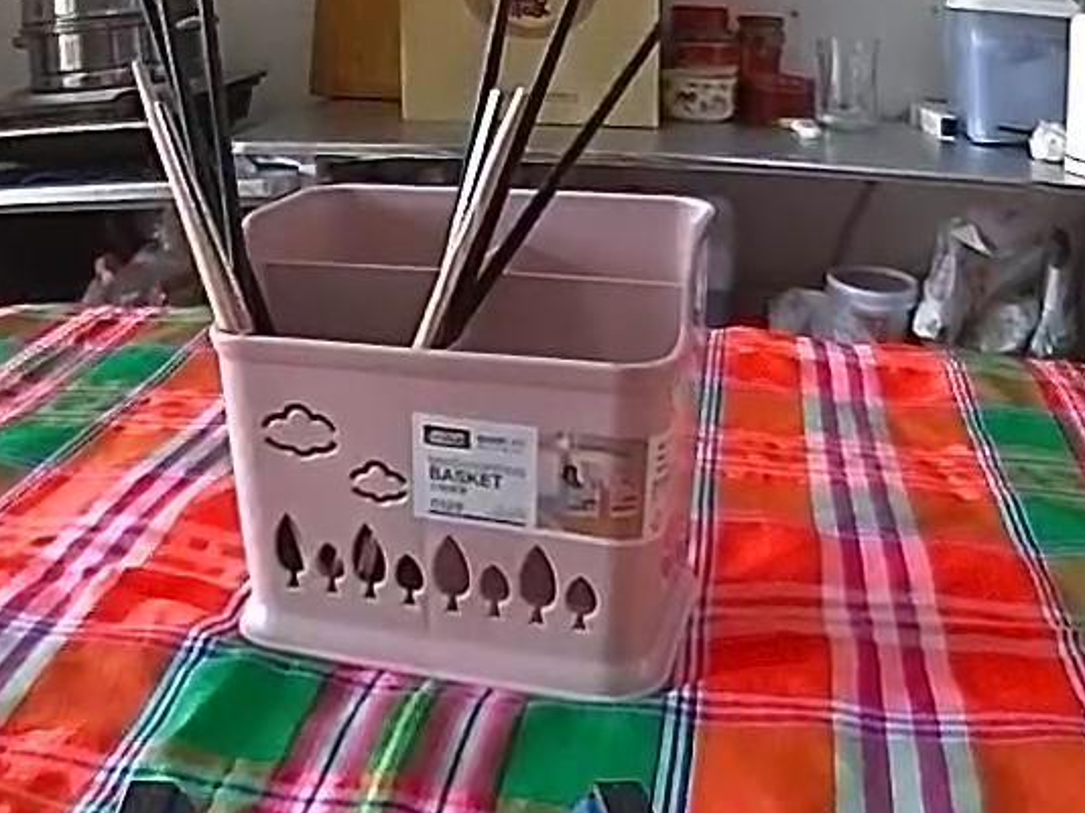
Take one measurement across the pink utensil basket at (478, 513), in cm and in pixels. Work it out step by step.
Actual span ≈ 14.5 cm
Opposite edges: (227, 425), (694, 451)
Span in the image = √((694 − 227)² + (451 − 425)²) = 468 px
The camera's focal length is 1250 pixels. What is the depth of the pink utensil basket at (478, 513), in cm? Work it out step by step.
Depth = focal length × actual span / span in the image = 1250 × 14.5 / 468 = 38.7 cm
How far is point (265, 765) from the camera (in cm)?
35.8
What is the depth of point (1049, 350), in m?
1.463
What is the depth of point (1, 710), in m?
0.389
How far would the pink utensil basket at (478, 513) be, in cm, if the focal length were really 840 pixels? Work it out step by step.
Depth = focal length × actual span / span in the image = 840 × 14.5 / 468 = 26.0 cm
